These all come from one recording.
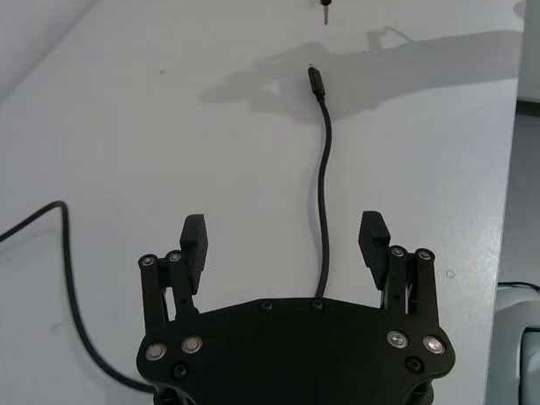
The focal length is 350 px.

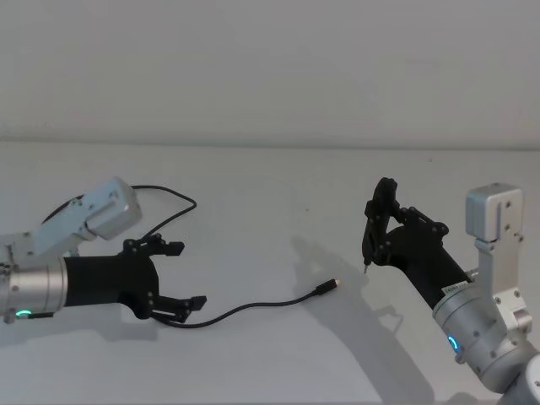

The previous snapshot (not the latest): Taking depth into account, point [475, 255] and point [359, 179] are 107mm apart.
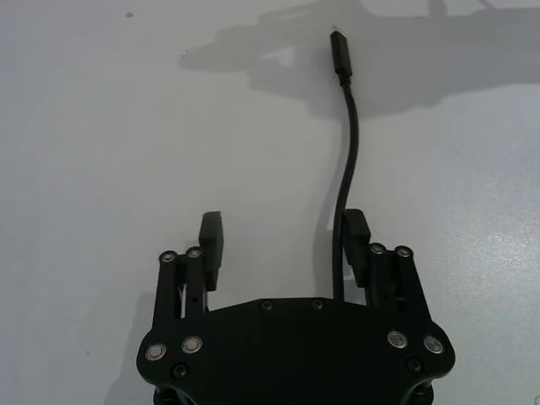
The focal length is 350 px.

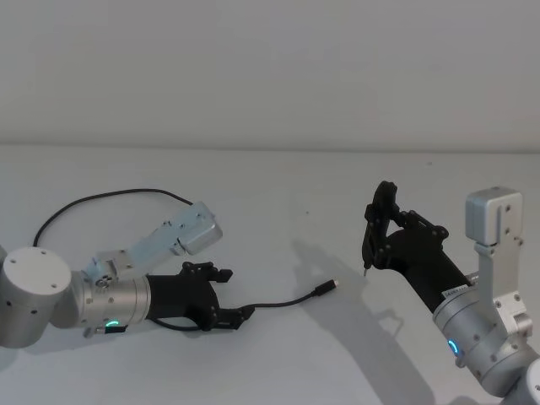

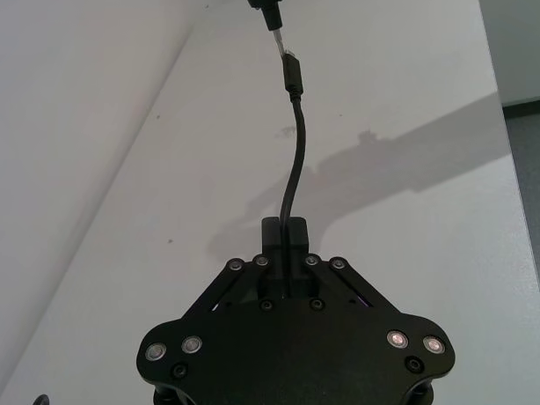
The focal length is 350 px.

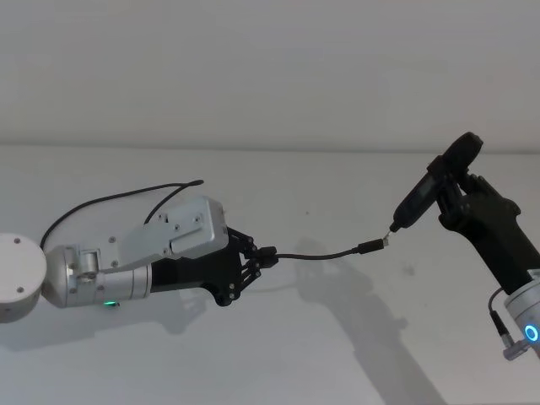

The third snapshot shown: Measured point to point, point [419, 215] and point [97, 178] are 188mm apart.
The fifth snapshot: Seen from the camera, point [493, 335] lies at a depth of 228mm.
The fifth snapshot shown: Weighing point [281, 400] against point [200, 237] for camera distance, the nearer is point [281, 400].
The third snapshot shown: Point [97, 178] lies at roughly 209mm from the camera.
